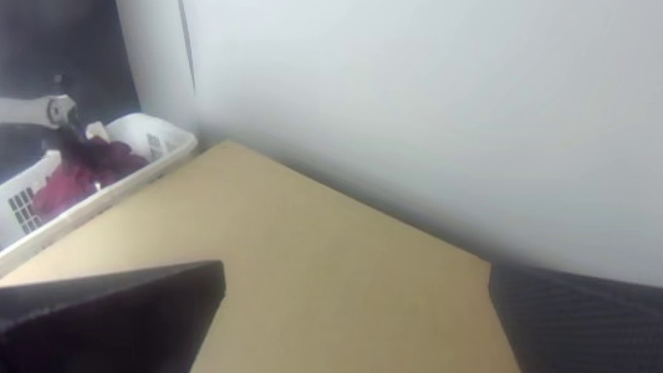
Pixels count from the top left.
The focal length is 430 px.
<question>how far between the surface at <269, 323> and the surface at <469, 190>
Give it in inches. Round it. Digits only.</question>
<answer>15</answer>
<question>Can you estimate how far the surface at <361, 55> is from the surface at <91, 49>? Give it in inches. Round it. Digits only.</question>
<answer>49</answer>
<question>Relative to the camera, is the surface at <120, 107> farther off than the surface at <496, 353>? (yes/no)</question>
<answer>yes</answer>
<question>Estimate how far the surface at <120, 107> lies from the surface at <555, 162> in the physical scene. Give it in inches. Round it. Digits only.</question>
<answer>64</answer>
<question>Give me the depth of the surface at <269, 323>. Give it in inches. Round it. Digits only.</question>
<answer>21</answer>
